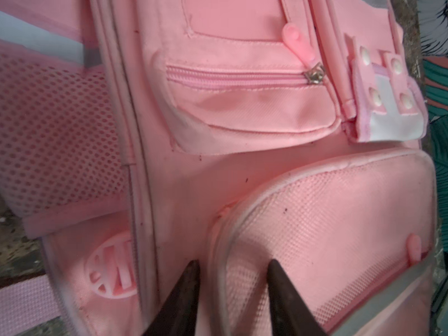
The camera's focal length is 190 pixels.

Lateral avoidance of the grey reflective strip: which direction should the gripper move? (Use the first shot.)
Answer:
right
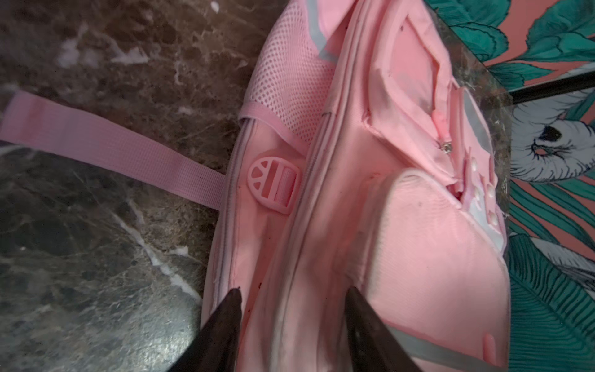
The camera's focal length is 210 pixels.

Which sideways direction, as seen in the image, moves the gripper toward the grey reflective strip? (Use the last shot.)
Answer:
right
